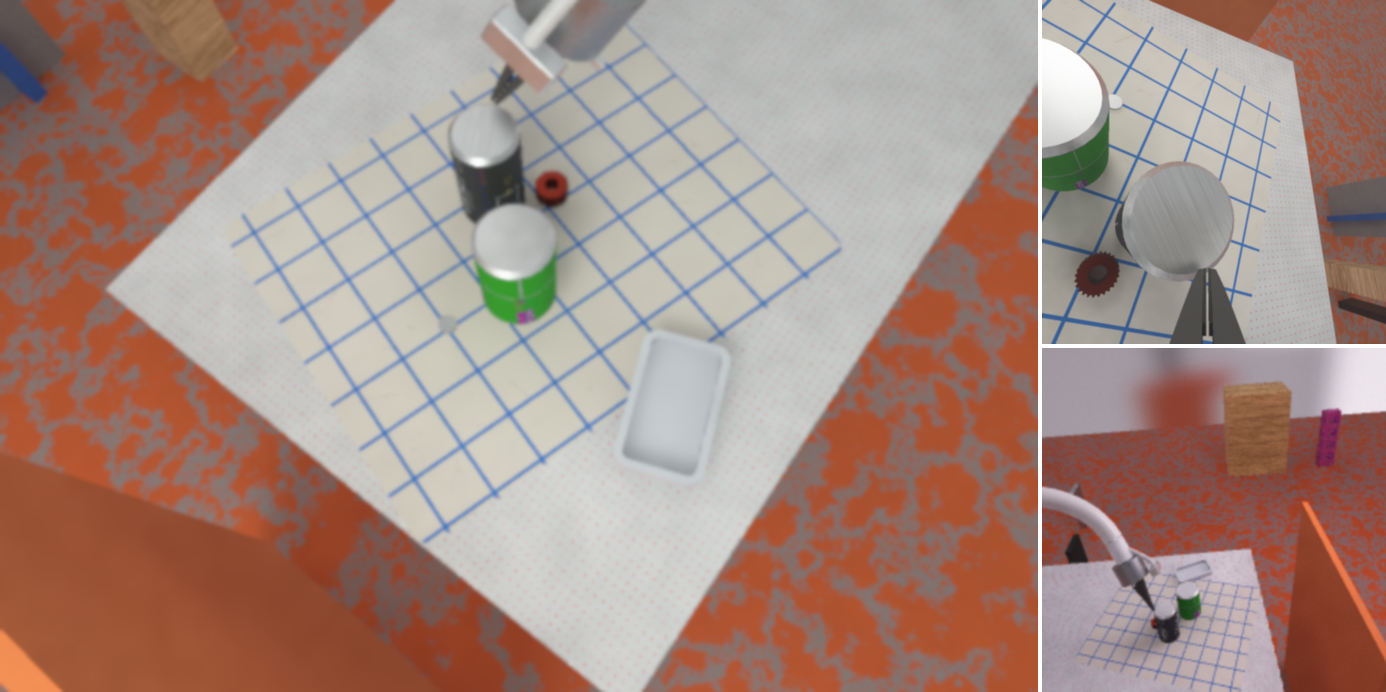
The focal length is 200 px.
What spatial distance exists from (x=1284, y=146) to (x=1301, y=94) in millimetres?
1875

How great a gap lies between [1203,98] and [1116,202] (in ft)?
0.596

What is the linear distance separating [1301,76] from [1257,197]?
2.119 metres

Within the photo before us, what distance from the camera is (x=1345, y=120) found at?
2174 millimetres

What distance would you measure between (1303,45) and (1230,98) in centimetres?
237.8

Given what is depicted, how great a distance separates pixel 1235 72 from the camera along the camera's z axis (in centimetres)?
33.5

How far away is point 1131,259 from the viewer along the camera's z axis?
0.657 ft

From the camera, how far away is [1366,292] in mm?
1112

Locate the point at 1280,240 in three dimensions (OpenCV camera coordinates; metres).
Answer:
(0.092, 0.096, 0.291)

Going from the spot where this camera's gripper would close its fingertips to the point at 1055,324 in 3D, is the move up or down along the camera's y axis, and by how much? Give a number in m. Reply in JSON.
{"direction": "down", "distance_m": 0.076}

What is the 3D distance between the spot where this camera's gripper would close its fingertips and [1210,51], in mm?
325

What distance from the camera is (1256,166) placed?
304 millimetres

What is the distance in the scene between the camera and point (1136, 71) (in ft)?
0.832

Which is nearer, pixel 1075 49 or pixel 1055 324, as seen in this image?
pixel 1055 324

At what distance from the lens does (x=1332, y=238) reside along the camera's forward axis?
164.7 cm

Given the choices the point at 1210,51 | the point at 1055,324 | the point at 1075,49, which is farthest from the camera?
the point at 1210,51

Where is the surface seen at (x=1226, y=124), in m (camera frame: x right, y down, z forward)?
(0.017, -0.068, 0.298)

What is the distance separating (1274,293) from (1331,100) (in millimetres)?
2362

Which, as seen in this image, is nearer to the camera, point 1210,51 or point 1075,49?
point 1075,49

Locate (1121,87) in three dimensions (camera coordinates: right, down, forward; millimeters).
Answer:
(-111, -101, 239)

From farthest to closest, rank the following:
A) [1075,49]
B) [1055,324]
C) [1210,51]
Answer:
[1210,51]
[1075,49]
[1055,324]

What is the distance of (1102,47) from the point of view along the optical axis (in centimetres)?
24.1

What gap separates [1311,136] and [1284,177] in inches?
68.27

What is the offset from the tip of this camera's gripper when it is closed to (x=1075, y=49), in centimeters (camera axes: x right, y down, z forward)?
(-15.4, -18.9, 12.3)

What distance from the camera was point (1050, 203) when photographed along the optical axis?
18.1 centimetres
